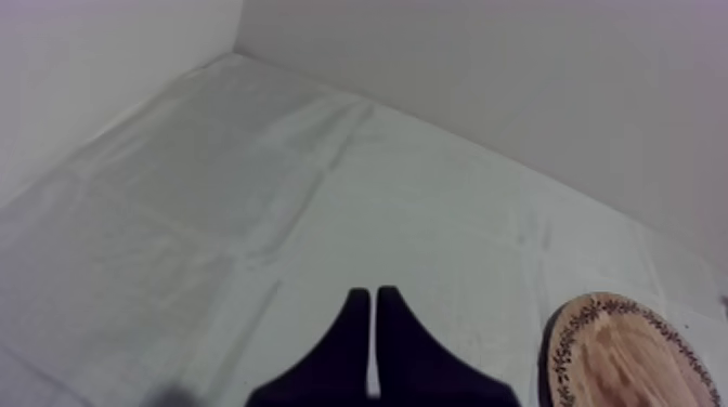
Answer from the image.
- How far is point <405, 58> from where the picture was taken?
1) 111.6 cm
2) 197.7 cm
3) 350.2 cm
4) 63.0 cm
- 4
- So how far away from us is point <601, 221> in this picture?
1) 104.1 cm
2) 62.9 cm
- 2
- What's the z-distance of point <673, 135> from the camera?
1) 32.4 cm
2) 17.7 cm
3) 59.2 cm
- 3
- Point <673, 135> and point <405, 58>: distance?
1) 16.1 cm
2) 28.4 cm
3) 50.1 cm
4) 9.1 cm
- 3
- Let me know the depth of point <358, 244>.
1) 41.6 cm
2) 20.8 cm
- 1
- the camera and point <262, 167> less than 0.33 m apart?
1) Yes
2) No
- 2
